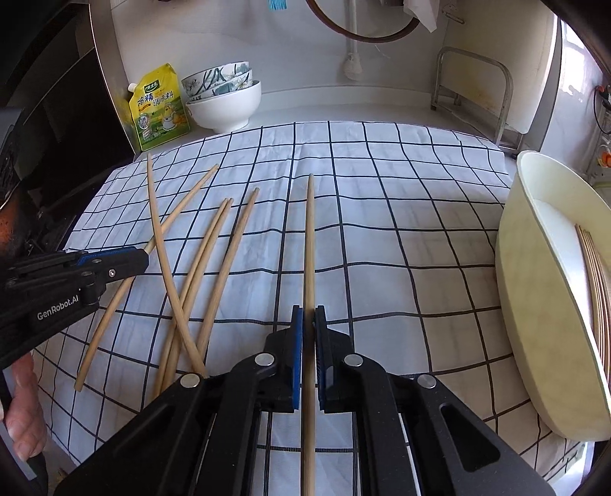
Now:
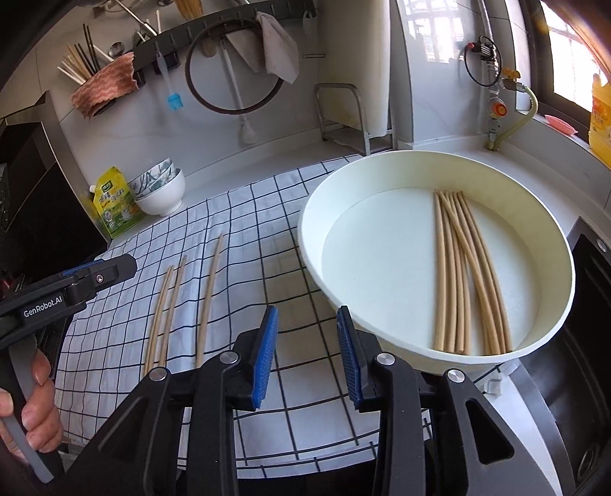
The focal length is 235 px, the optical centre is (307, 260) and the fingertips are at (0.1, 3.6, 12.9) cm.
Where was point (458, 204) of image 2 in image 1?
[590, 246]
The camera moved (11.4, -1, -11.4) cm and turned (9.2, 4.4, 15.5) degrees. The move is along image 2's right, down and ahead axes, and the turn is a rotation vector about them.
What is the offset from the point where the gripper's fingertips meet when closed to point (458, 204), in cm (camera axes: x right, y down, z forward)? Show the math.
In image 1: (590, 246)
Lens distortion: too large to triangulate
Depth by eye ≈ 25.7 cm
Right of the camera ≈ 20.0 cm
Down from the camera ≈ -7.4 cm
Offset = (right, down, depth) − fingertips = (20.0, -7.4, 25.7) − (0.1, 3.6, 12.9) = (19.9, -11.0, 12.8) cm
Between the fingers? no
